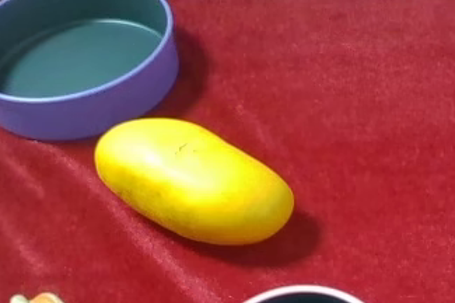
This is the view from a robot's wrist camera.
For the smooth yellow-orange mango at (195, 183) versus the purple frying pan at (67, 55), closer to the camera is the smooth yellow-orange mango.
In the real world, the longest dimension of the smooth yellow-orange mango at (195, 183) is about 11.4 cm.
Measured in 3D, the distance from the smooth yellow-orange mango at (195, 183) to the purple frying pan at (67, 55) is 22.4 cm.
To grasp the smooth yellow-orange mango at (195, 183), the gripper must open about 6.0 cm.
